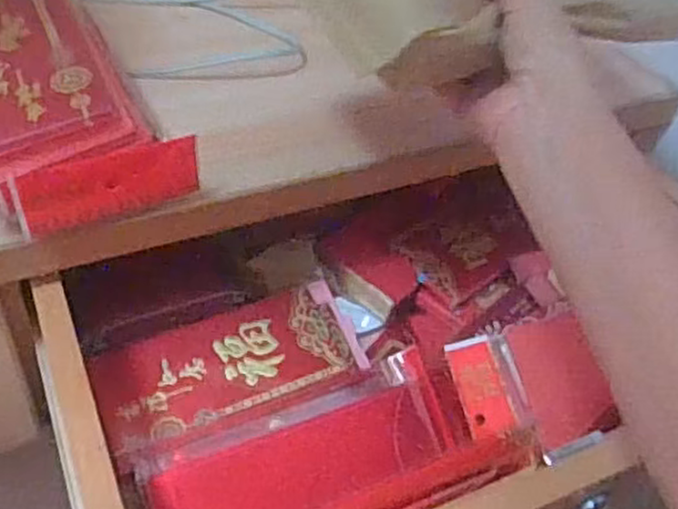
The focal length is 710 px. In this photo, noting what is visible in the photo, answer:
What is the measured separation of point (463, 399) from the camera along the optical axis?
45.9 cm

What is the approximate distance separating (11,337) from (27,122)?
0.140 metres

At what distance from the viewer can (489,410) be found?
45.5 cm

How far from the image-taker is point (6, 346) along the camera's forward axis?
1.435 ft

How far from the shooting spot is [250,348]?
1.658 ft

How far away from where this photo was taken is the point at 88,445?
343 mm

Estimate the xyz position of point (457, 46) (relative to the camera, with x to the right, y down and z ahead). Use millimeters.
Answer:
(59, -104, 358)

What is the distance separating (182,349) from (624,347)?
0.306 meters

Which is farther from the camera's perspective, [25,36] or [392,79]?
[25,36]

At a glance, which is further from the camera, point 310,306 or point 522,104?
point 310,306

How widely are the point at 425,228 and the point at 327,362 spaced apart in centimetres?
15.5

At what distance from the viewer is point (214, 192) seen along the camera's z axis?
430 millimetres

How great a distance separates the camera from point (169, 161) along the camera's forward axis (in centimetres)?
39.7

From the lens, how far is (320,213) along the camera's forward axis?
0.588 m

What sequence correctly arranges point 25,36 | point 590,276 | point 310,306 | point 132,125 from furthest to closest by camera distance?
point 310,306, point 25,36, point 132,125, point 590,276

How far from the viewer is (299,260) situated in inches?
21.74

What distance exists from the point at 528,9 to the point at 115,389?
34.7cm

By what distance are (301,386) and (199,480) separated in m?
0.112

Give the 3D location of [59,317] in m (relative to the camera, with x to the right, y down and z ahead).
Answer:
(-0.156, 0.035, 0.394)

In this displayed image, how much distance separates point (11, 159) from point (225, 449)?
20.1 centimetres

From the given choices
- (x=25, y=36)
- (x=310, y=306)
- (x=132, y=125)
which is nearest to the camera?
(x=132, y=125)

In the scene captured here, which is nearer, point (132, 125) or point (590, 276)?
point (590, 276)

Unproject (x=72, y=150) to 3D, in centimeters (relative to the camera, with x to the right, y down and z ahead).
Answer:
(-13.9, -5.4, 36.9)
